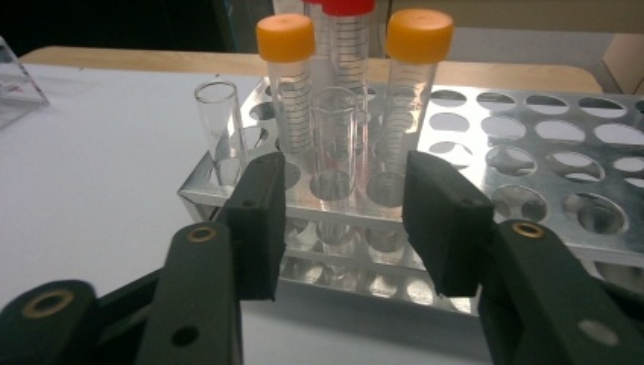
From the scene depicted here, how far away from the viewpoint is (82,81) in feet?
1.304

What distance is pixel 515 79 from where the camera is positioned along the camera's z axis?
0.356m

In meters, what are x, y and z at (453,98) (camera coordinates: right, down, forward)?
(0.069, -0.044, 0.173)

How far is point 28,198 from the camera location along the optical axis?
253mm

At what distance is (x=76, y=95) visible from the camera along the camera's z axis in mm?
372

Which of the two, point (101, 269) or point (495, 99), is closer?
point (495, 99)

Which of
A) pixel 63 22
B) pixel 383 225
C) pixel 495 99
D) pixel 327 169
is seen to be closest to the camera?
pixel 383 225

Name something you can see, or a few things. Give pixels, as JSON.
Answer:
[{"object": "capless tube", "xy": [334, 140]}]

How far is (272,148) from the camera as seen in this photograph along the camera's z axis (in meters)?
0.155

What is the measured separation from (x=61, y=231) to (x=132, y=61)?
0.344 metres

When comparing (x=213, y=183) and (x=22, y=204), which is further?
(x=22, y=204)

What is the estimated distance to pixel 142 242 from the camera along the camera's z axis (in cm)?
21.4

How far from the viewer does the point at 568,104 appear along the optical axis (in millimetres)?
161

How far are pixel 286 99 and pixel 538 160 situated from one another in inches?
4.14

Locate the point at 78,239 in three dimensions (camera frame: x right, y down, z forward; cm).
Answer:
(-16.4, 3.9, 22.1)

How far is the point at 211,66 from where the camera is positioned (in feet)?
1.459

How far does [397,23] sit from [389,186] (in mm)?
54

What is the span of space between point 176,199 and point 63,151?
0.146m
